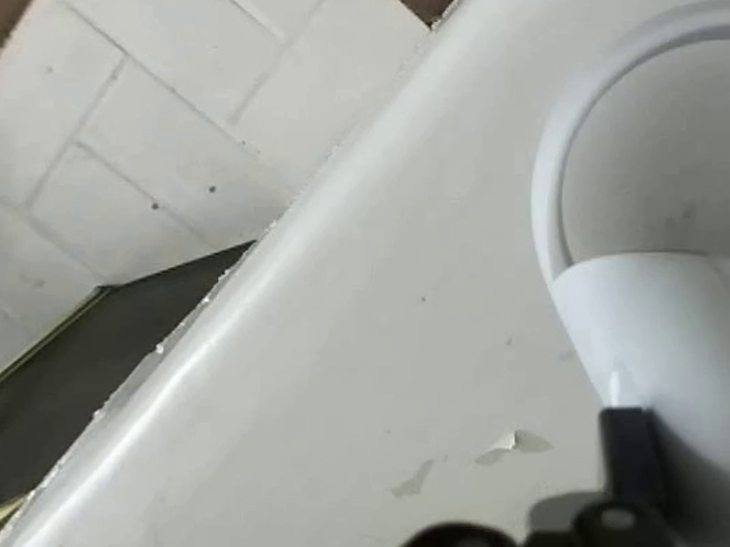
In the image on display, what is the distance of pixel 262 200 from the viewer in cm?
162.3

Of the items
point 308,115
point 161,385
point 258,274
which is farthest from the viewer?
point 308,115

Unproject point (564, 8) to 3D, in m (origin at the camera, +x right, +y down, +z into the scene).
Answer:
(0.049, -0.064, 0.245)

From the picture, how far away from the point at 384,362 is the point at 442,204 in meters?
0.05

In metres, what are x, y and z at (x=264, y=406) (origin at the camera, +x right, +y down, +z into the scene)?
(-0.029, 0.039, 0.302)

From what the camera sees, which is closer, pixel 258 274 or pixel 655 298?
pixel 655 298

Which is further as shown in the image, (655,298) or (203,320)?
(203,320)

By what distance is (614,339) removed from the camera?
178 millimetres

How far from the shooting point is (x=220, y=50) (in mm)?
1552

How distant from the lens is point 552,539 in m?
0.13

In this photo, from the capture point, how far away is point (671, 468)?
0.15m

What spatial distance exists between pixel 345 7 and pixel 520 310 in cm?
128.1

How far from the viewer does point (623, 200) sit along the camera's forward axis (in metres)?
0.25

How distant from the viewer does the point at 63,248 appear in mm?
1723

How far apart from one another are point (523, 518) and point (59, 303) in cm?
156.0

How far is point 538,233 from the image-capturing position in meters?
0.24

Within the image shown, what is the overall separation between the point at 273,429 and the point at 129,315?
4.273ft

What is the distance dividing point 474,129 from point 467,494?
0.361 feet

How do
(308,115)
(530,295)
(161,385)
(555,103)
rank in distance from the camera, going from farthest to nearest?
(308,115)
(161,385)
(530,295)
(555,103)

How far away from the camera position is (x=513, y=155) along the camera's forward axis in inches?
10.21

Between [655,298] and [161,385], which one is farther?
[161,385]

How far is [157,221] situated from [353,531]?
4.609 feet

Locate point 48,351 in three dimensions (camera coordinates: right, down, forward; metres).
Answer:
(-0.448, 0.117, 1.566)
